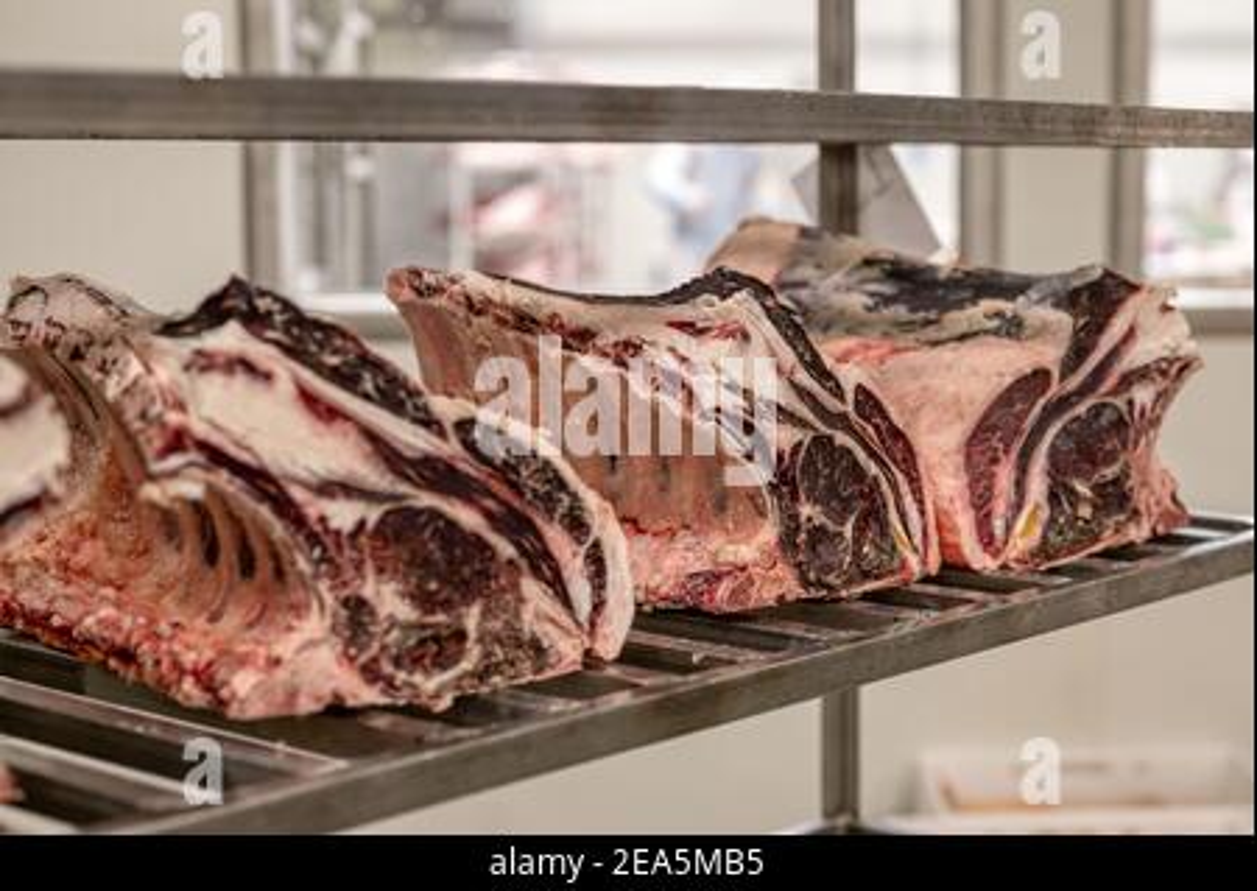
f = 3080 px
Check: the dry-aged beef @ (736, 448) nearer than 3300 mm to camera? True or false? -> True
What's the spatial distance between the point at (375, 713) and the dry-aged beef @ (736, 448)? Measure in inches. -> Estimated: 12.1 in.
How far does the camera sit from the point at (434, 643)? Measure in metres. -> Maybe 1.626 m.
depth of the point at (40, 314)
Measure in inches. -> Looks like 68.0 in.
